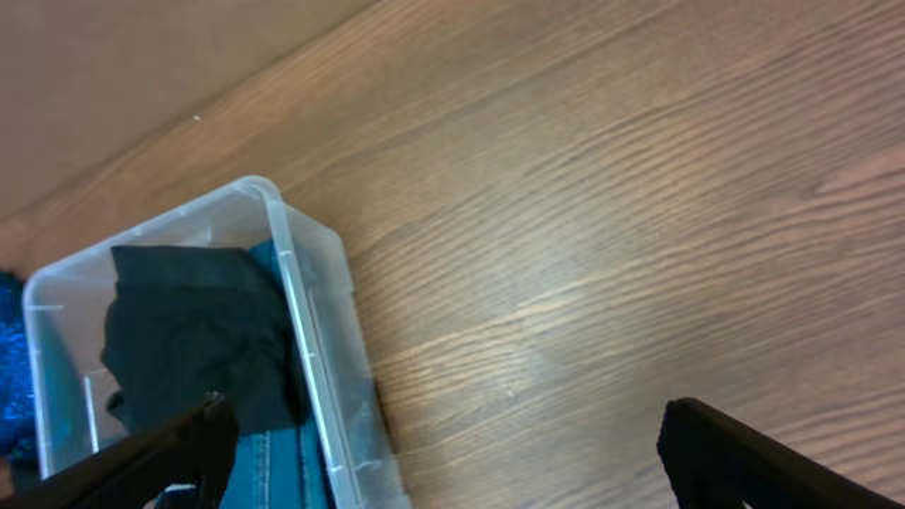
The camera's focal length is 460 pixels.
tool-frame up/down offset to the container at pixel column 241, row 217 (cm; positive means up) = -6.8
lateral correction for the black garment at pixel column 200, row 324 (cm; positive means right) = -21.4
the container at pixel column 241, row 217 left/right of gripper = left
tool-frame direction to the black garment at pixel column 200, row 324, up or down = down
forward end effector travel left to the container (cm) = 30.6
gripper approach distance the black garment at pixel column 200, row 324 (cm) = 25.5
